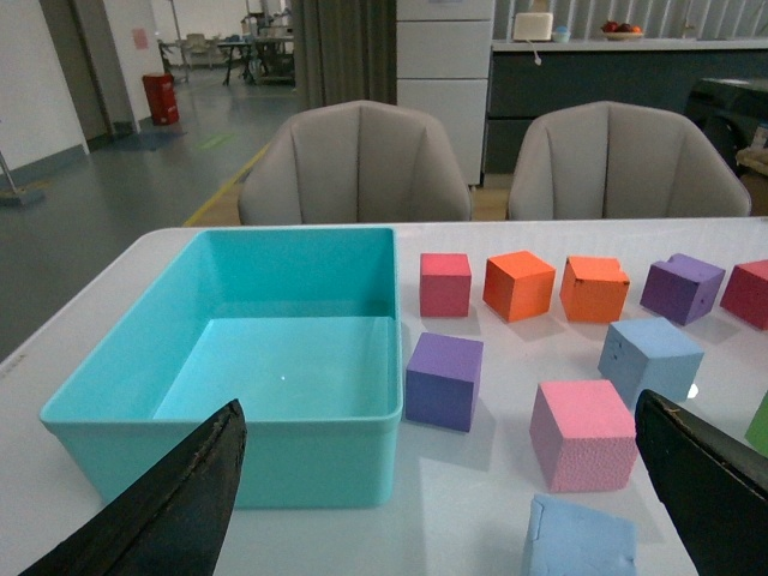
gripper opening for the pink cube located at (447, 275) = 6 cm
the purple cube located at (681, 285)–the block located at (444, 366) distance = 33 cm
